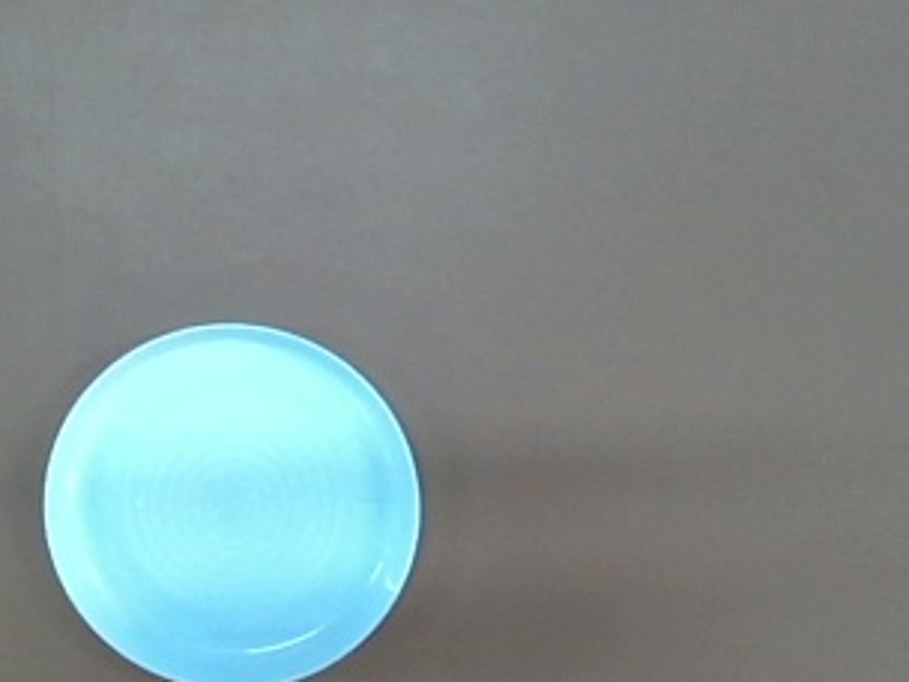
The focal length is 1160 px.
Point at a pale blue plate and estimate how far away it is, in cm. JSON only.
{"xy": [231, 507], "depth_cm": 58.6}
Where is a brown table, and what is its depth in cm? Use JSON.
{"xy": [772, 97], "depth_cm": 54.9}
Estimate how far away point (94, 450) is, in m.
0.58
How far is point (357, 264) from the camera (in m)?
0.57
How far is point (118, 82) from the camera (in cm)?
55.1
